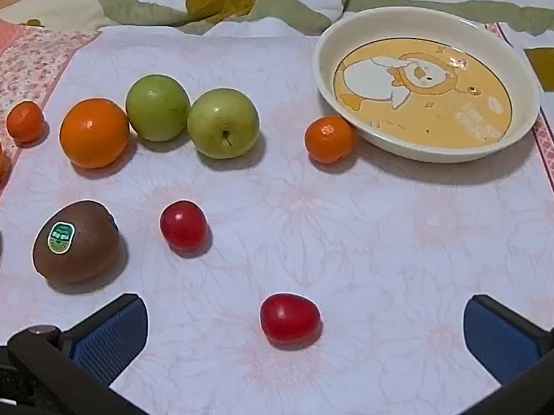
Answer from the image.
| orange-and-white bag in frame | N |
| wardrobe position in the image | wardrobe not found |
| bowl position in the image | <429, 92> |
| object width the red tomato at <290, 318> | 3.5 cm |
